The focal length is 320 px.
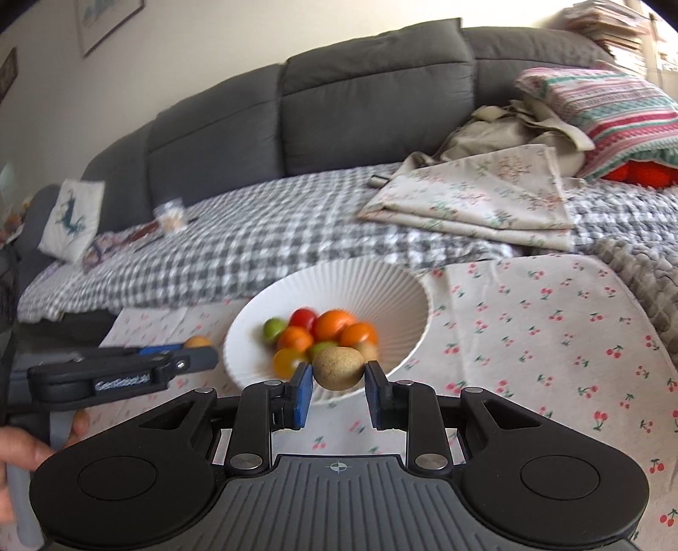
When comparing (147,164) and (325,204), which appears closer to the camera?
(325,204)

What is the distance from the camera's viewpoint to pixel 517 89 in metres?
0.625

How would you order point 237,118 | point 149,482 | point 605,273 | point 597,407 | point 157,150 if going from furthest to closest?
point 157,150, point 237,118, point 605,273, point 597,407, point 149,482

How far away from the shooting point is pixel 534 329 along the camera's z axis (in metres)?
0.266

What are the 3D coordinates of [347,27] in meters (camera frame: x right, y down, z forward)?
(0.024, -0.937, 0.825)

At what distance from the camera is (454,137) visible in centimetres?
62.4

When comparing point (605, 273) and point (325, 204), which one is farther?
point (325, 204)

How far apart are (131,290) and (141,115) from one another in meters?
1.126

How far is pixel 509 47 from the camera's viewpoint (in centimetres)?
61.1

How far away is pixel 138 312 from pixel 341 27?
1095 mm

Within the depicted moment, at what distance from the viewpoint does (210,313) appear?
17.82 inches

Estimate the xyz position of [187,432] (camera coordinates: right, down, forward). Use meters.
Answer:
(-0.036, 0.033, 0.064)

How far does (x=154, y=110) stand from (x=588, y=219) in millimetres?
1578

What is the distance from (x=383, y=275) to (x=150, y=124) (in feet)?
4.283

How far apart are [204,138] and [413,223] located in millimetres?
871

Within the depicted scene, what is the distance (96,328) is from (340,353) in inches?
29.78

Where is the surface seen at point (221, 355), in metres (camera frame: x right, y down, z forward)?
(-0.146, 0.077, 0.363)

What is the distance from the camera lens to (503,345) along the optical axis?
26.8 centimetres

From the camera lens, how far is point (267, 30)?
34.21 inches

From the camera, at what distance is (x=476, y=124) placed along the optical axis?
60.2 cm

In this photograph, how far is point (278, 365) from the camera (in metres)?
0.276

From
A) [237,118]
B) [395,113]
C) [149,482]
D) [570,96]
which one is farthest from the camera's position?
[237,118]

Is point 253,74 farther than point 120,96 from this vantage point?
No
